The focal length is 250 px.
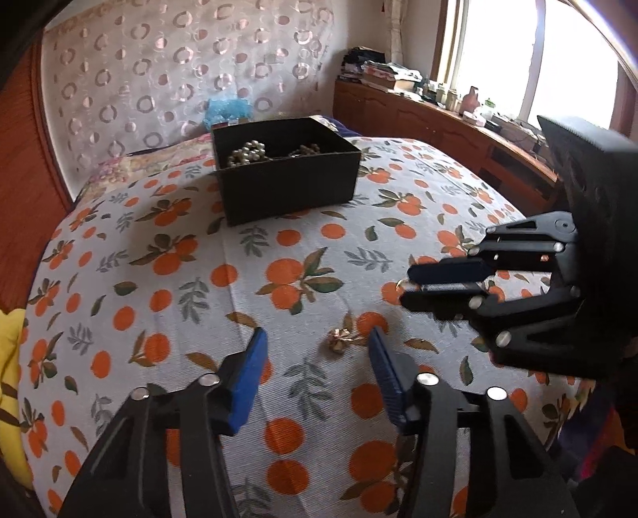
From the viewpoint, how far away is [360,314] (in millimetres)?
159

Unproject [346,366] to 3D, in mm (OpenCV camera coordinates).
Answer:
(16, 56, 135)

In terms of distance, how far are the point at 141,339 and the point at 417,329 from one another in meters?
0.188

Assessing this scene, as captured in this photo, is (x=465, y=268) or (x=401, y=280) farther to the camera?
(x=401, y=280)

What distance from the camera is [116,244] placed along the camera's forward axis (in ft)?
0.595

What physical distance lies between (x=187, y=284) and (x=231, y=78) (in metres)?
2.022

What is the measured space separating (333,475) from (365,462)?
0.018 metres

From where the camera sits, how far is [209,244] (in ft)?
0.621

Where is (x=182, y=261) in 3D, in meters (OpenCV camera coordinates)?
(-0.109, -0.007, 0.175)

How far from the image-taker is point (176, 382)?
0.116 meters

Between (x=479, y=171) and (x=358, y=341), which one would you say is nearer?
(x=358, y=341)

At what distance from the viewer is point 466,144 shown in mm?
1033

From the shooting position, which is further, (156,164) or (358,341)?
(156,164)

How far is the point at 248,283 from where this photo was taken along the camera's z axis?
0.168 metres

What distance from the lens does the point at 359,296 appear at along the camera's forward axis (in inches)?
6.64

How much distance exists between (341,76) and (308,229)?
2271mm

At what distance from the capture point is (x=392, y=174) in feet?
0.974

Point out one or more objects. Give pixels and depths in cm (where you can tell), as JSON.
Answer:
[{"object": "small gold earring", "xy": [338, 341], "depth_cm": 14.2}, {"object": "cluttered wooden sill", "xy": [438, 116], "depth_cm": 110.5}, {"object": "yellow plush", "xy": [9, 383]}, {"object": "black open box", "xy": [285, 175], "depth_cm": 18.8}, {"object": "patterned pillow", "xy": [141, 166], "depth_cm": 88.6}]
